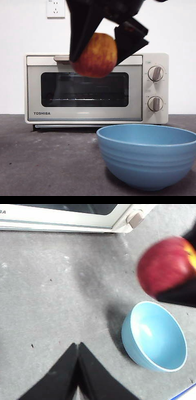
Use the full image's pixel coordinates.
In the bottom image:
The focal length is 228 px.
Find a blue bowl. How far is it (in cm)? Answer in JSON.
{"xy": [154, 336], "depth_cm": 43.1}
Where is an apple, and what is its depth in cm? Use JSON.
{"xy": [167, 265], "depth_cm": 25.5}
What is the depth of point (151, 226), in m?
0.67
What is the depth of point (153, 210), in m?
0.73
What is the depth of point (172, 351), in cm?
39.9
